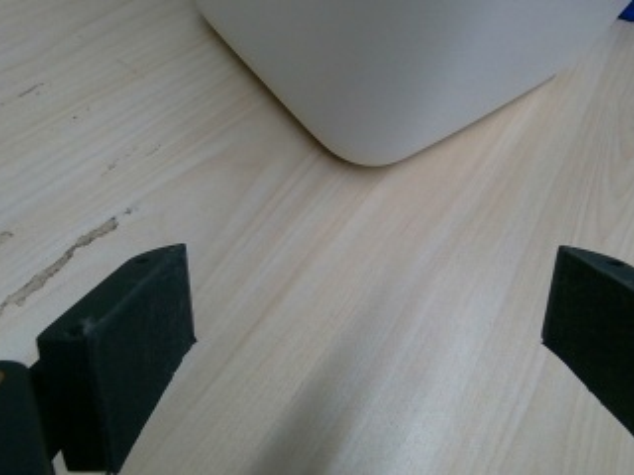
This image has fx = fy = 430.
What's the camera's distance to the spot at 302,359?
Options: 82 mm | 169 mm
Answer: 169 mm
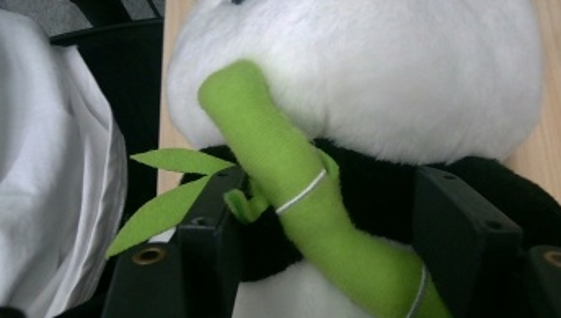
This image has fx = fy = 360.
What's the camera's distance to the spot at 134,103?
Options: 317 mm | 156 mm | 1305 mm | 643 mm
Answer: 317 mm
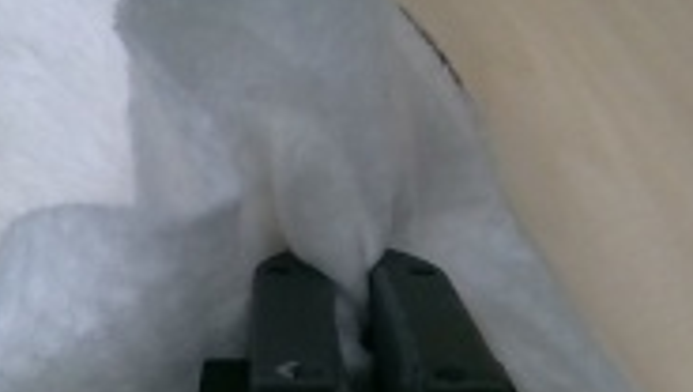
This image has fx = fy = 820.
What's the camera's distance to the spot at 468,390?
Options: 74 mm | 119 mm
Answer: 74 mm
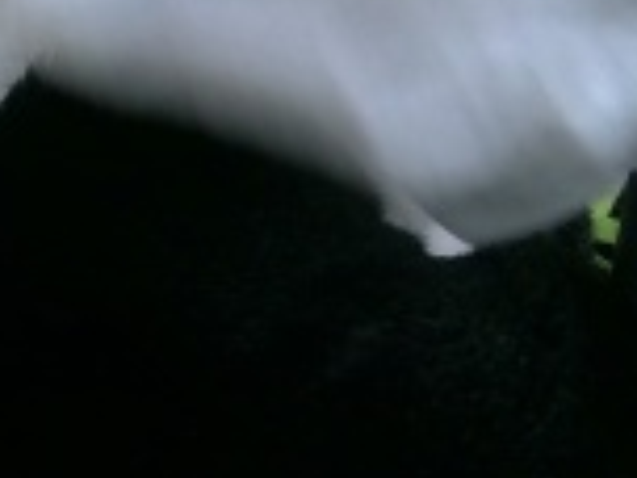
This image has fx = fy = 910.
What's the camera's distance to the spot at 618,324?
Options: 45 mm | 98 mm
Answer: 98 mm
